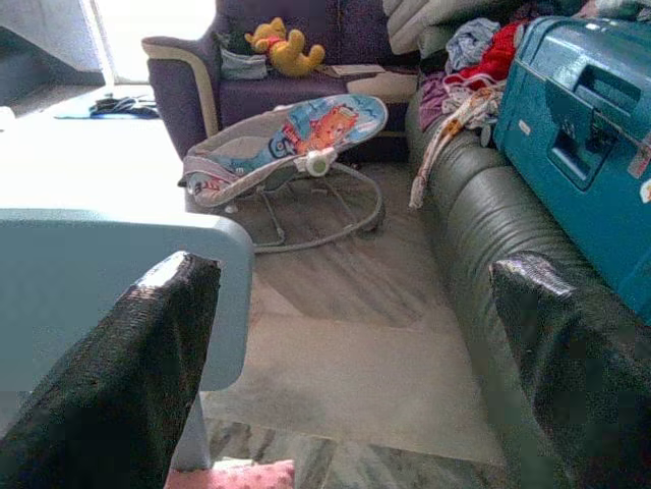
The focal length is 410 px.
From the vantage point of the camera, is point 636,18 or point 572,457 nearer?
point 572,457

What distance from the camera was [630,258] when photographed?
1.699 ft

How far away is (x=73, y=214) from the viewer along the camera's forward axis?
35.3 centimetres

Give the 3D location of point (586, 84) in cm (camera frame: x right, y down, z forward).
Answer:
(39.4, -23.4, 61.4)

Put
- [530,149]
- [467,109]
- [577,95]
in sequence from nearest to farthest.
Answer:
1. [577,95]
2. [530,149]
3. [467,109]

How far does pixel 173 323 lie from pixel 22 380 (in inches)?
18.42

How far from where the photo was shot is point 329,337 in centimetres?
105.9

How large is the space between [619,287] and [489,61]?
736mm

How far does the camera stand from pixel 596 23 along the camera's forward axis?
67.4cm

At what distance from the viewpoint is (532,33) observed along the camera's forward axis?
76.8 cm

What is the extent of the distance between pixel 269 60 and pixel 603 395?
5.661 ft

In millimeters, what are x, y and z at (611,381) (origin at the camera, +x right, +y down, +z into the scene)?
(44, 22, 63)

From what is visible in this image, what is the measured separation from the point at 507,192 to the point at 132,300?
0.83 m

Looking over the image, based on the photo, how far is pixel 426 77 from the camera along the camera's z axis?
126.3 centimetres

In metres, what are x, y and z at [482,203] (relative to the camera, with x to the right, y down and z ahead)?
(0.319, -0.075, 0.824)

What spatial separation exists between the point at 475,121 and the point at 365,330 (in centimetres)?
58.5

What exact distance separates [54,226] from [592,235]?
659mm

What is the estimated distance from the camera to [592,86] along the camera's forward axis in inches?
23.72

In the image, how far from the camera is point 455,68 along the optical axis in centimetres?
116.2

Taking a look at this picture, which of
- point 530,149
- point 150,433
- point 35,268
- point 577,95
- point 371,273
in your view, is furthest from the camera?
point 371,273

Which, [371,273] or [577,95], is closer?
[577,95]

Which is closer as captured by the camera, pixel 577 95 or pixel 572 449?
pixel 572 449

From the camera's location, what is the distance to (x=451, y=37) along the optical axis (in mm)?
1244
